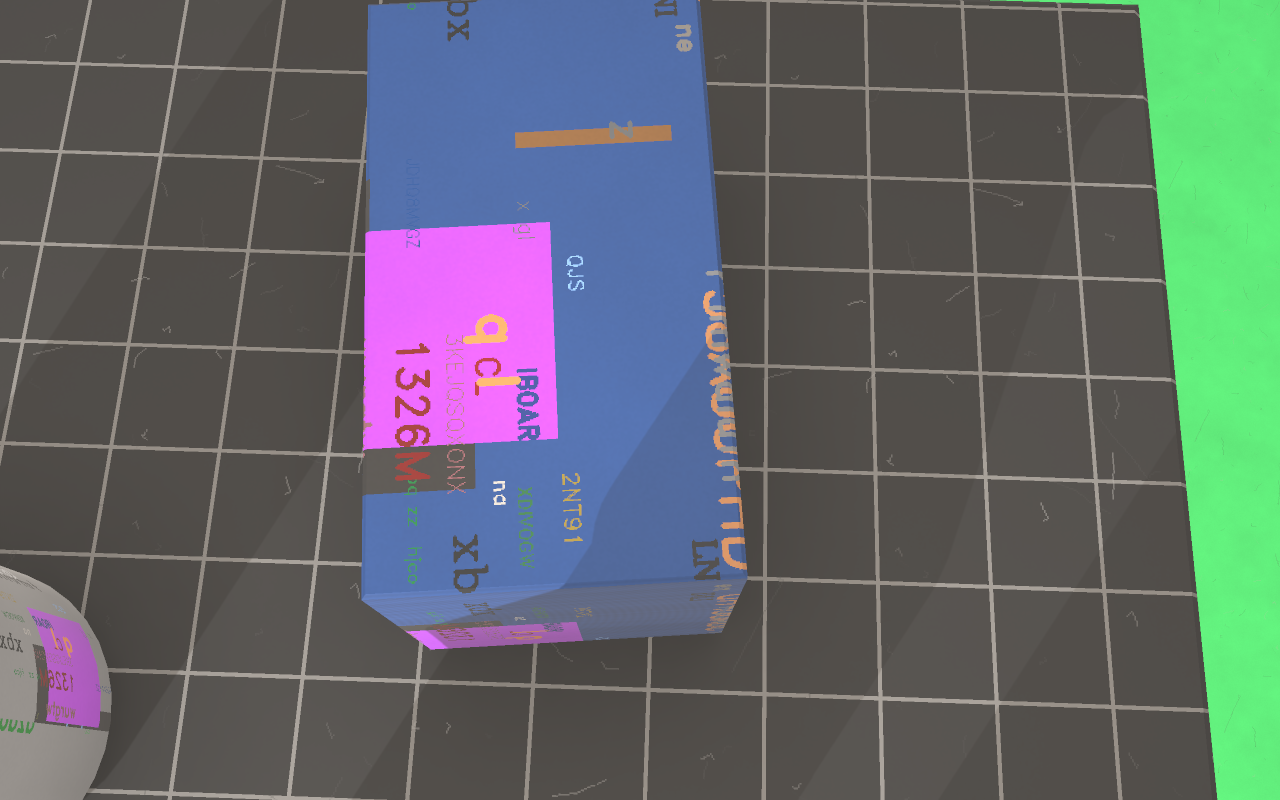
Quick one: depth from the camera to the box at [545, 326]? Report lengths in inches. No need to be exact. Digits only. 9
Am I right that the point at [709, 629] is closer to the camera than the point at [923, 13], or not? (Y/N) Y.
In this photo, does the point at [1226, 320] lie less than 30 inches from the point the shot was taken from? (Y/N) N.
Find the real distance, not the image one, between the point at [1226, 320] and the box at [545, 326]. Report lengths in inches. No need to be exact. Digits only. 40
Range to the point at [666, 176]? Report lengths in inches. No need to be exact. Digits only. 9
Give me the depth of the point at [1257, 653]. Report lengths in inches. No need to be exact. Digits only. 39
